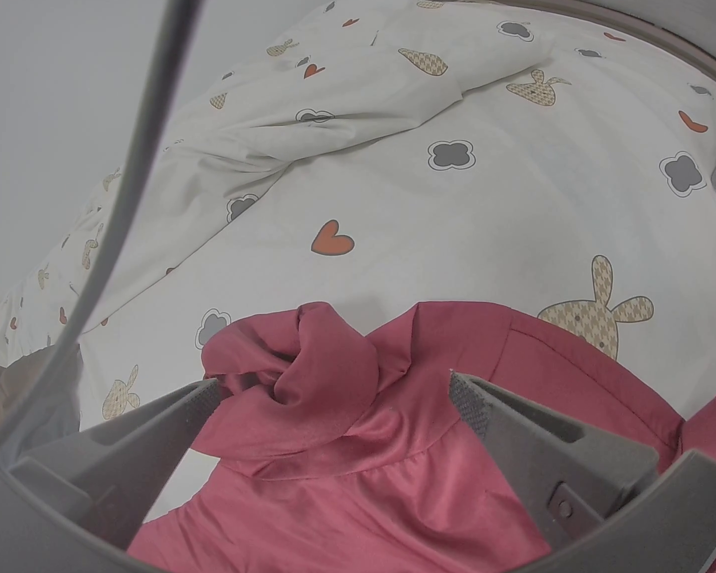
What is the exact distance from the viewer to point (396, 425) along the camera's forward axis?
0.14m

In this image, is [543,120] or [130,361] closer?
[543,120]

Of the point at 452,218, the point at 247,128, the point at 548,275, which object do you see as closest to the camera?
the point at 548,275

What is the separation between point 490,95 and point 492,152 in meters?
0.10

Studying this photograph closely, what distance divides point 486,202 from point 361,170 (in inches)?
4.98

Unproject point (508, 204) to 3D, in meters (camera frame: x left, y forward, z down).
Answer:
(-0.118, 0.179, -0.061)

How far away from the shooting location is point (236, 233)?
276mm

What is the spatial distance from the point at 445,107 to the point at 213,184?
0.930 ft

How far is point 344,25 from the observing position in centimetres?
37.8

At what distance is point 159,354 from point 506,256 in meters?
0.35

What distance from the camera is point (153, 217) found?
0.905ft

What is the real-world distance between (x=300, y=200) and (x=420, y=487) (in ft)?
0.86

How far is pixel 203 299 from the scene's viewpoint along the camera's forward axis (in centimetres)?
25.1

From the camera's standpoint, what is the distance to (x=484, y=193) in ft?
0.62

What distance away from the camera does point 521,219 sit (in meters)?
0.17

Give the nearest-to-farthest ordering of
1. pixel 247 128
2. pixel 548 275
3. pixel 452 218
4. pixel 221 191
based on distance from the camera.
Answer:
pixel 548 275 < pixel 452 218 < pixel 247 128 < pixel 221 191

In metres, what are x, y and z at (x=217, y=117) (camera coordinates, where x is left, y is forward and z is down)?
(0.251, 0.364, -0.302)

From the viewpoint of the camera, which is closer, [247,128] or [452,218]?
[452,218]

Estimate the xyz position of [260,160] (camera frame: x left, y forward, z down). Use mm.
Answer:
(111, 260, -143)

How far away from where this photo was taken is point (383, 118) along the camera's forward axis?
0.23 meters

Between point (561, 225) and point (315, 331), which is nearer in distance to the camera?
point (315, 331)

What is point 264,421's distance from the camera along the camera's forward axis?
11.1 cm

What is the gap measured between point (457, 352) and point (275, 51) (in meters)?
0.75
